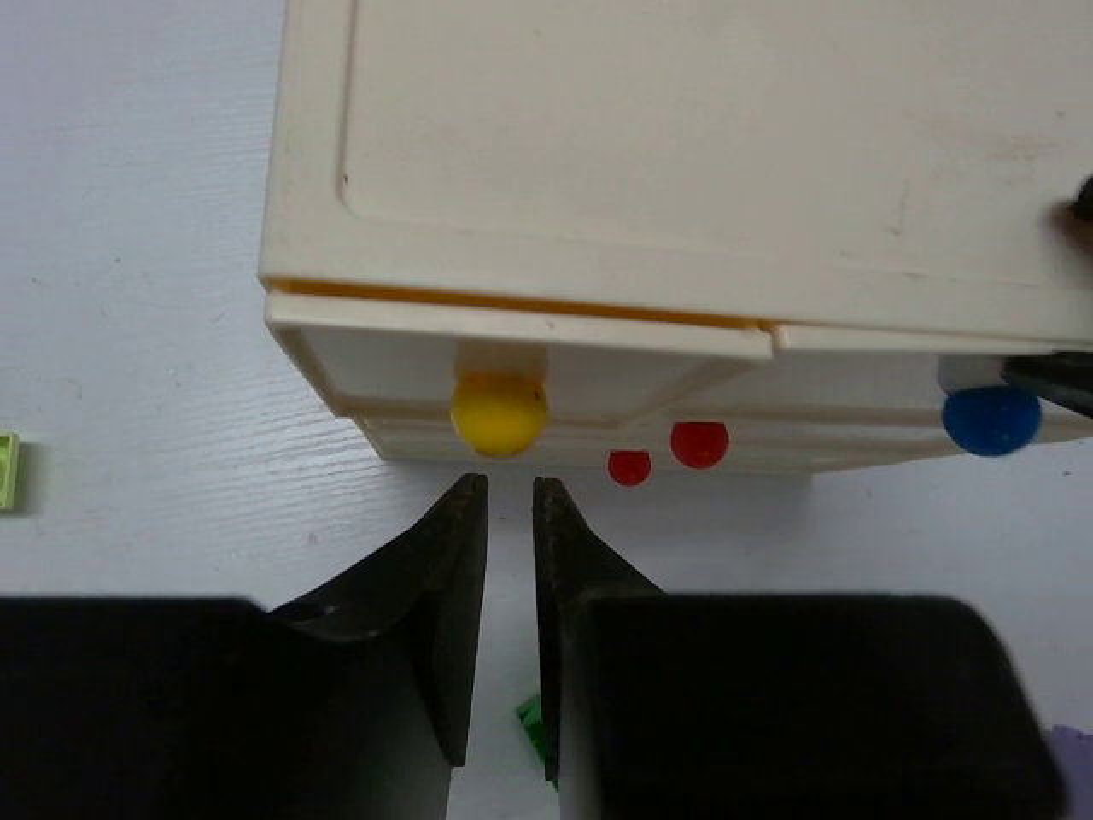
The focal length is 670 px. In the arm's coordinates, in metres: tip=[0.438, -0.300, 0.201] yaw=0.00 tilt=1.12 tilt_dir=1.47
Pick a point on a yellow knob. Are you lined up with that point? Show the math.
Yellow knob: at (499, 410)
Spot straight below the gripper: (452, 535)
Error right in the picture ≈ -0.006 m, after correcting for the viewing angle (in raw pixels, the point is right of the landing spot)
Error up in the picture ≈ 0.013 m
Picture right, in the arm's axes = (cos(yaw), sin(yaw)) = (cos(0.00), sin(0.00)) = (1.000, 0.000)
Picture up, in the arm's axes = (-sin(yaw), cos(yaw)) = (0.000, 1.000)
Move = error right × picture right + error up × picture up = -0.006 × (1.000, 0.000) + 0.013 × (0.000, 1.000) = (-0.006, 0.013) m
New position = tip + move = (0.438, -0.300) + (-0.006, 0.013) = (0.432, -0.287) m
Distance to move = √((-0.006)² + 0.013²) = 0.014 m
Lined up (within 0.02 m)? 0.014 < 0.02, so yes
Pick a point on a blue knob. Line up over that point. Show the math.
Blue knob: at (993, 422)
Spot straight below the gripper: (452, 535)
Error right in the picture ≈ 0.091 m
Error up in the picture ≈ 0.012 m
Picture right, in the arm's axes = (cos(yaw), sin(yaw)) = (cos(0.00), sin(0.00)) = (1.000, 0.000)
Picture up, in the arm's axes = (-sin(yaw), cos(yaw)) = (0.000, 1.000)
Move = error right × picture right + error up × picture up = 0.091 × (1.000, 0.000) + 0.012 × (0.000, 1.000) = (0.091, 0.012) m
New position = tip + move = (0.438, -0.300) + (0.091, 0.012) = (0.529, -0.288) m
Distance to move = √(0.091² + 0.012²) = 0.092 m
Lined up already (within 0.02 m)? 0.092 ≥ 0.02, so no
